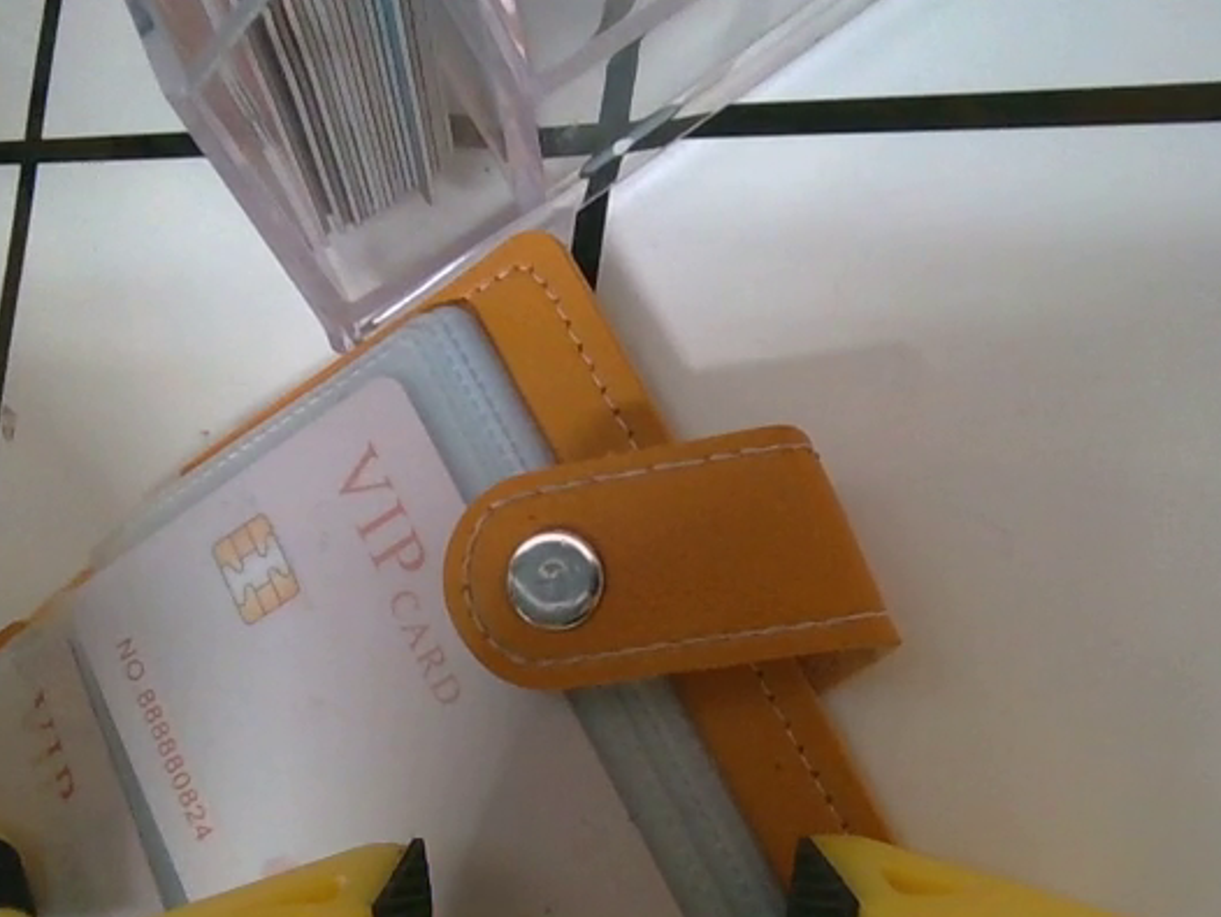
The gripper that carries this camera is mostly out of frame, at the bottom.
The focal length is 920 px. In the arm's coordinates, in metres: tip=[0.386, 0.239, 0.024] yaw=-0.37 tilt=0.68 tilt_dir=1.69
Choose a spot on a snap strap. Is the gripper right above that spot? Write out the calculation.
Snap strap: pixel (660, 553)
Where the gripper would land: (623, 880)
Gap right in the picture ≈ 0.009 m
Gap up in the picture ≈ 0.033 m
Picture right, in the arm's axes = (cos(yaw), sin(yaw)) = (cos(-0.37), sin(-0.37)) = (0.932, -0.362)
Picture up, in the arm's axes = (-sin(yaw), cos(yaw)) = (0.362, 0.932)
Move = gap right × picture right + gap up × picture up = 0.009 × (0.932, -0.362) + 0.033 × (0.362, 0.932) = (0.020, 0.027) m
Target = tip + move = (0.386, 0.239) + (0.020, 0.027) = (0.406, 0.266) m
Distance to move = √(0.020² + 0.027²) = 0.034 m
Lined up (within 0.02 m)? 0.034 ≥ 0.02, so no
